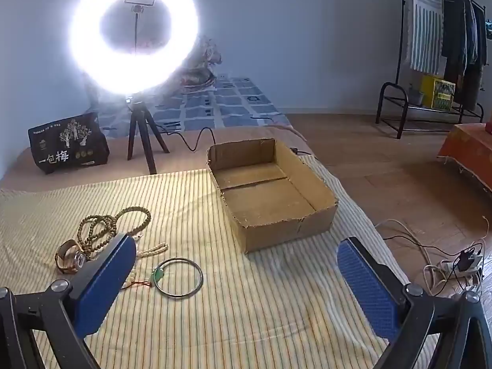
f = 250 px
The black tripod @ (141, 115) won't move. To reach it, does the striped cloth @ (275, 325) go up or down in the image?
Up.
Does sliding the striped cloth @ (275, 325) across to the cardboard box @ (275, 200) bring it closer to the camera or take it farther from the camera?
Farther.
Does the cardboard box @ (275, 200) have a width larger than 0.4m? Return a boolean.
False
